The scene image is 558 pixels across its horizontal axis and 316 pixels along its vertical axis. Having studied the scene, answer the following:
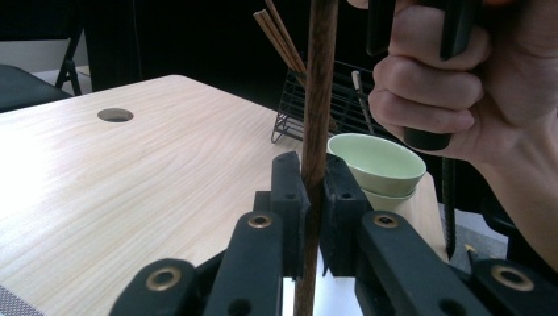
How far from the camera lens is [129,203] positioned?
302 mm

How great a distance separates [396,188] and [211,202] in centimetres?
21.0

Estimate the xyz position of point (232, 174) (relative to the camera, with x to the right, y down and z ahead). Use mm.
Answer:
(-65, 23, 391)

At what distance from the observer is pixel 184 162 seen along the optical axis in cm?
38.7

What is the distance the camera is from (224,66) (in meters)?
1.266

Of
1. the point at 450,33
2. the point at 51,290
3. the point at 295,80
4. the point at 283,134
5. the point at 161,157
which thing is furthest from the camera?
the point at 283,134

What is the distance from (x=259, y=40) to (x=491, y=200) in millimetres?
971

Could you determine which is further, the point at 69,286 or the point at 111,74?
the point at 111,74

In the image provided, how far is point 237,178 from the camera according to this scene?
0.387m

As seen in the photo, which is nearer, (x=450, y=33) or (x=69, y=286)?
(x=450, y=33)

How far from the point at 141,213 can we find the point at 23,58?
153.4 cm

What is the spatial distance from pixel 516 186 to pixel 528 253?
30.9cm

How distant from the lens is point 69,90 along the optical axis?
3.308 feet

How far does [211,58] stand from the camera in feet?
4.193

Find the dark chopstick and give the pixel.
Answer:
(319, 99)

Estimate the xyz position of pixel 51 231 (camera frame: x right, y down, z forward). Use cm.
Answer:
(-20.3, 6.5, 25.2)

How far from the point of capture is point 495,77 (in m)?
0.144

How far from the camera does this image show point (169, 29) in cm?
131.1
